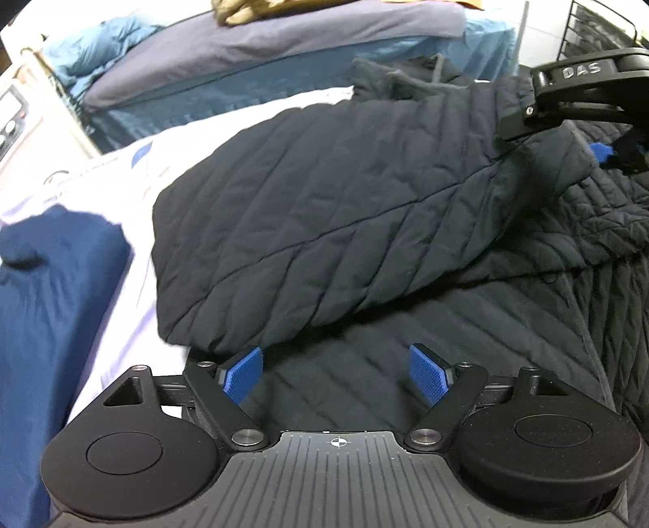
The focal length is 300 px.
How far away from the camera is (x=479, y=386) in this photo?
0.275 feet

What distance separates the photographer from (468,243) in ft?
0.618

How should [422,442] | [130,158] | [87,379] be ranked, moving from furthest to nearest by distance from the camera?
[130,158], [87,379], [422,442]

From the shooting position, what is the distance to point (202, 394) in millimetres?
79

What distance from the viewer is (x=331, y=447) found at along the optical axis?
6.0cm

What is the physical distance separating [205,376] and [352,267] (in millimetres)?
117

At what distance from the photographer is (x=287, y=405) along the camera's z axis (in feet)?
0.575

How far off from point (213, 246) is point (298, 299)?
0.250 feet

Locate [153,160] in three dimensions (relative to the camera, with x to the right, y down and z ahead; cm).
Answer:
(-26.7, -16.5, 36.1)

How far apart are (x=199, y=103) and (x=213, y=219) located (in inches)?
33.02

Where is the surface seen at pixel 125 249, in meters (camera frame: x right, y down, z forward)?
(-0.227, -0.025, 0.268)

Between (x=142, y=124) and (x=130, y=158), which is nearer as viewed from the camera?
(x=130, y=158)

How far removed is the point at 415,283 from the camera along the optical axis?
18.8cm

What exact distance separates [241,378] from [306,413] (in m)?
0.079

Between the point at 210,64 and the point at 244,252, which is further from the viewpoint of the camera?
the point at 210,64

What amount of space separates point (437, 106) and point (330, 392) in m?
0.216

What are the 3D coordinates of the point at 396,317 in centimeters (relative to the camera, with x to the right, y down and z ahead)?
(4.0, 2.9, 19.6)

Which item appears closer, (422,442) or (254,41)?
(422,442)

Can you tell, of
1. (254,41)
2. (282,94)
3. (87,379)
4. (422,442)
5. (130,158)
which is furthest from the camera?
(282,94)

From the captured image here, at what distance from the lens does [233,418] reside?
7.0 cm

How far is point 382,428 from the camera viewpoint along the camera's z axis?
166 millimetres

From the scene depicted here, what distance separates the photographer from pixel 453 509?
0.128 feet

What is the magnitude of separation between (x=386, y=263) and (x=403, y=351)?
5.8cm
